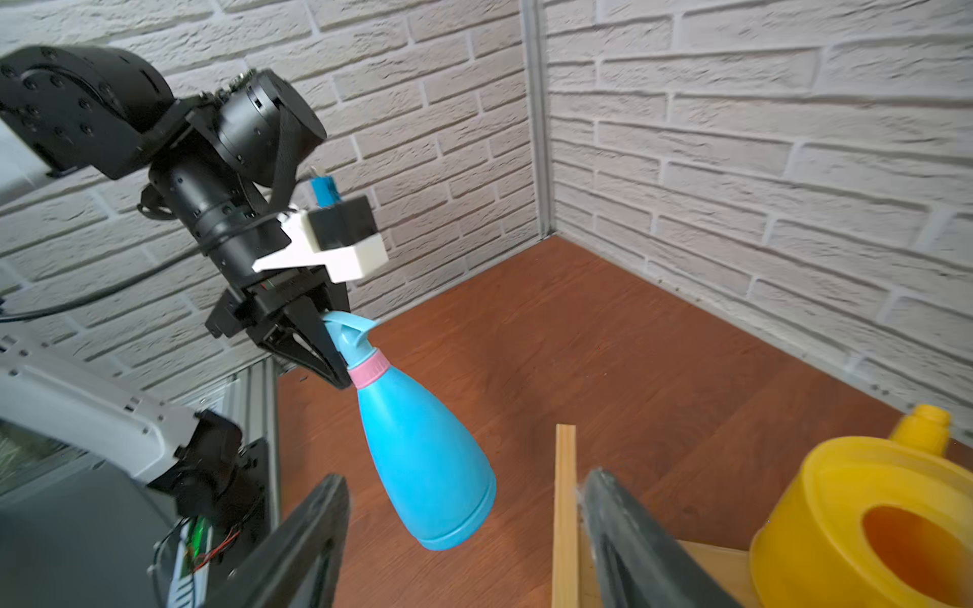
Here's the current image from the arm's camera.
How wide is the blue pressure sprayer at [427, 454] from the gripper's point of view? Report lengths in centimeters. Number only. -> 6.3
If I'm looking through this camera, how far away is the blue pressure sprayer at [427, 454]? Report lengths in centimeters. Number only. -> 25.8
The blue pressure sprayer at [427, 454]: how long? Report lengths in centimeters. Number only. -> 18.3
